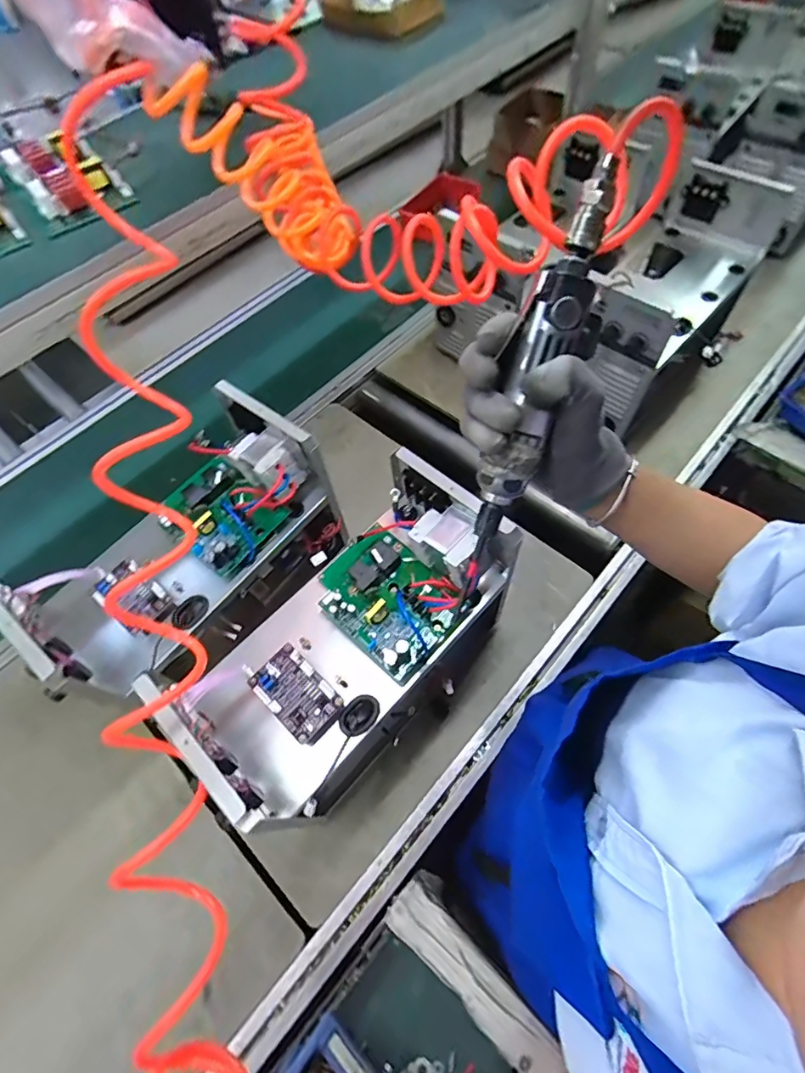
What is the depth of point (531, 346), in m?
0.318
